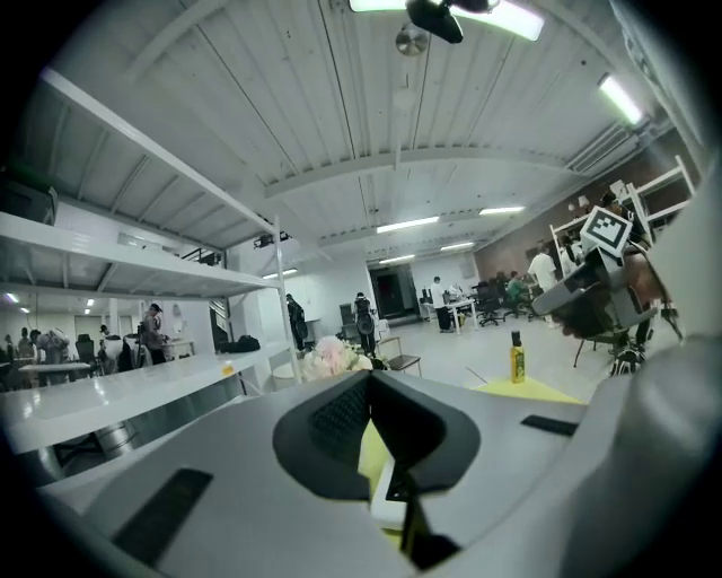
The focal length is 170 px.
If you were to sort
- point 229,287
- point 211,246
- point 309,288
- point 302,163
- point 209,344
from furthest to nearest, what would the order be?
point 309,288
point 209,344
point 302,163
point 211,246
point 229,287

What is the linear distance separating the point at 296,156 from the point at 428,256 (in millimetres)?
4253

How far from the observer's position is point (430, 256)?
15.806ft

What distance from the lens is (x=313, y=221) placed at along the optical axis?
10.080 feet

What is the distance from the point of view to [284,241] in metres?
3.747

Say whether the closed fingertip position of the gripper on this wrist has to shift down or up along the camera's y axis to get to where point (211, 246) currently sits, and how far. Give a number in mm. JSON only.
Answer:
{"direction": "up", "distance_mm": 404}

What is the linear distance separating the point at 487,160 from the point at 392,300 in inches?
154.22

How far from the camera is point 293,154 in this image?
1520 mm

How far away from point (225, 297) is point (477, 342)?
3930 millimetres

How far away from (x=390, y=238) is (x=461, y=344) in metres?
3.033

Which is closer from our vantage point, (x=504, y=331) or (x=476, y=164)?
(x=476, y=164)

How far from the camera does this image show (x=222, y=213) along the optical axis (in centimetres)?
81.9

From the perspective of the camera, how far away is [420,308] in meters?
4.793

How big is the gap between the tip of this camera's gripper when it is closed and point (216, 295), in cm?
145.6

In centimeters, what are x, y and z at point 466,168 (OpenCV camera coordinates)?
(161.0, -187.5, 208.7)

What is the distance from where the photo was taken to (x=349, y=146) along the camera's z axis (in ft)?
5.200

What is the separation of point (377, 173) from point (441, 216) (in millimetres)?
2198

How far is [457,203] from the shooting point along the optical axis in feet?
10.367

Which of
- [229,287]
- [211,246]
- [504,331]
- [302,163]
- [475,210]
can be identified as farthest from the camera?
[475,210]

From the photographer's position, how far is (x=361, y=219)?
11.000ft

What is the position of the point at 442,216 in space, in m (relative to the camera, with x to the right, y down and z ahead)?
(1.853, -1.696, 3.578)

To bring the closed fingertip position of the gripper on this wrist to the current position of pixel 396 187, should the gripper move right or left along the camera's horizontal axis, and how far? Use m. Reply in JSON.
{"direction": "right", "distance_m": 0.533}

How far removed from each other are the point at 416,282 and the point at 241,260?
4.388m

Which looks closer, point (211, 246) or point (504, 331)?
point (211, 246)

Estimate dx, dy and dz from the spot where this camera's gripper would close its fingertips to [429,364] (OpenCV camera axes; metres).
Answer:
(1.091, 1.195, 2.482)

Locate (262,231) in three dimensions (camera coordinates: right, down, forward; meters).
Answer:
(-0.772, -0.438, 1.162)

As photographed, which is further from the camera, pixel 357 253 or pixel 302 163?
pixel 357 253
